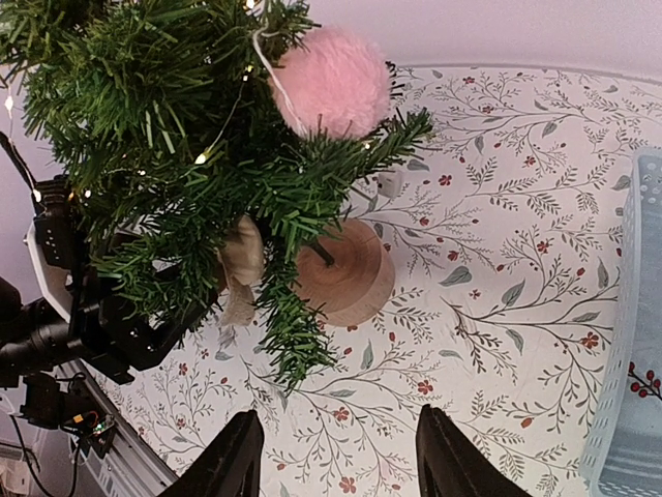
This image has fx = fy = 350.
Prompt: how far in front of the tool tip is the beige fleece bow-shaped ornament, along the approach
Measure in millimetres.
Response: 132 mm

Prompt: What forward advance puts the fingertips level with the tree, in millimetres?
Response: 52 mm

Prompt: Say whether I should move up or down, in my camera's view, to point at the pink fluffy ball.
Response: Up

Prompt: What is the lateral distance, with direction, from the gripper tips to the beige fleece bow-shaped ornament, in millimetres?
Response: Left by 57 mm

